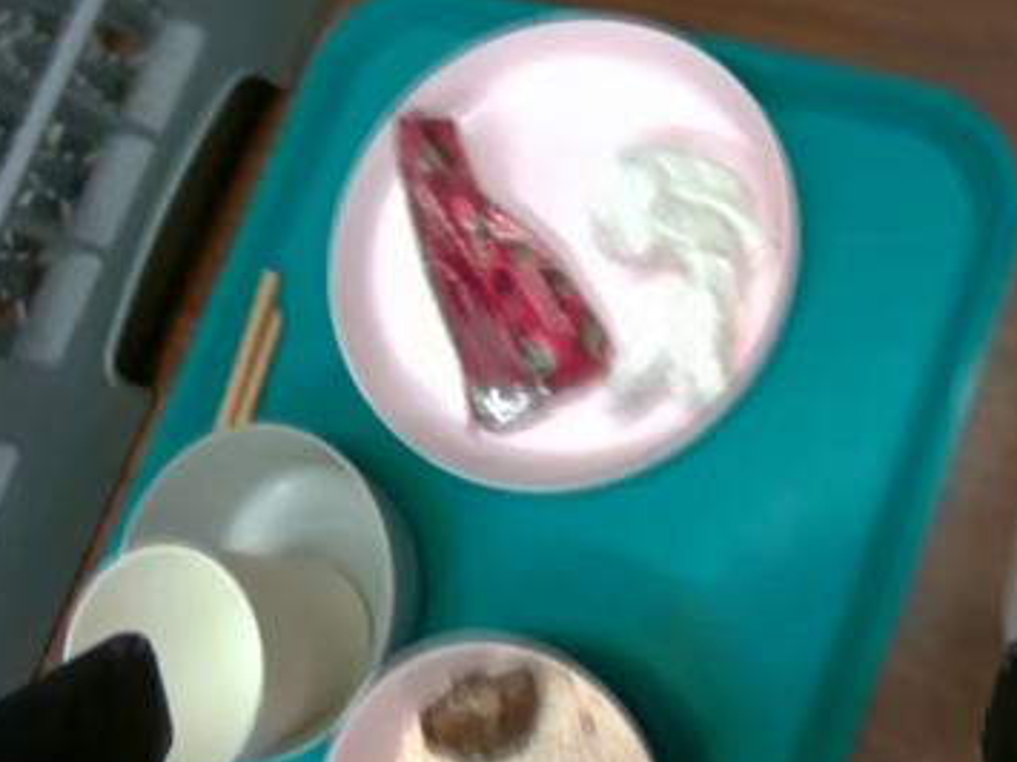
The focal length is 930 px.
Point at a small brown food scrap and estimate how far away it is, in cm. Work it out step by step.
Pixel: (479, 720)
Endpoints: (423, 726), (536, 712)
Size in the image = sqrt((536 - 423)^2 + (726 - 712)^2) = 114 px
Real size: about 4.0 cm
Distance = focal length * real size / size in the image = 930 * 4.0 / 114 = 32.6 cm
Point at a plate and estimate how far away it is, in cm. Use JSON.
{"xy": [568, 93], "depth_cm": 37.6}
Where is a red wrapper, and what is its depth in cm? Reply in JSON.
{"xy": [531, 339], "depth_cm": 34.4}
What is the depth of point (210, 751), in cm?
27.9
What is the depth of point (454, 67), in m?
0.38
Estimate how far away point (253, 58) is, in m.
0.42
